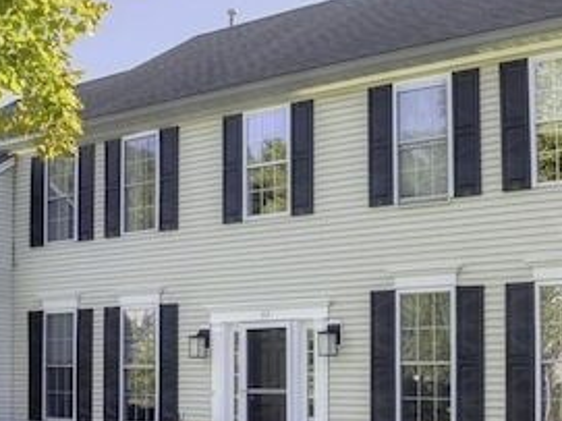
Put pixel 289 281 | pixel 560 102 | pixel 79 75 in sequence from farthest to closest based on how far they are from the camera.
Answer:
pixel 289 281 → pixel 560 102 → pixel 79 75

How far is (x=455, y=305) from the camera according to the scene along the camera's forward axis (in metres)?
11.8

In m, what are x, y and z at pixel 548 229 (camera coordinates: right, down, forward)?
(3.02, 0.21, 11.24)

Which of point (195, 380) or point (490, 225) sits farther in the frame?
point (195, 380)

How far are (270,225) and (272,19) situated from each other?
20.7 ft

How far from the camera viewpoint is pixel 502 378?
37.1ft

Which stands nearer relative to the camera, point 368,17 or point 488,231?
point 488,231

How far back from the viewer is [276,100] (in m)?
13.9

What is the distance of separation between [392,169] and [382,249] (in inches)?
40.2

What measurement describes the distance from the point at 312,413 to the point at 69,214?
19.2ft

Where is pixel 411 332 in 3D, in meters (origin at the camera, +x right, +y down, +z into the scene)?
(1.60, 1.50, 12.16)

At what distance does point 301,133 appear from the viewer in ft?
44.6

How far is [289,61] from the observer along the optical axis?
14.5 meters

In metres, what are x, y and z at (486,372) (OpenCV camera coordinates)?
(2.38, 1.87, 11.43)

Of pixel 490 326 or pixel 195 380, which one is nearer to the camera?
pixel 490 326

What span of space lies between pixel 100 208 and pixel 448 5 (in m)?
6.20

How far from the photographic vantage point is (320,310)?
513 inches

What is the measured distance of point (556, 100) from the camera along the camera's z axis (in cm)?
1144

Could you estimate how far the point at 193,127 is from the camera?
15.0 metres

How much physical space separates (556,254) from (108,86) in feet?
35.1

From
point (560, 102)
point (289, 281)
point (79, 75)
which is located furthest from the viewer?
point (289, 281)

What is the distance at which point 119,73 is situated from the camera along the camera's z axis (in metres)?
20.2

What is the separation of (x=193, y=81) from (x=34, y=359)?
5.28 meters
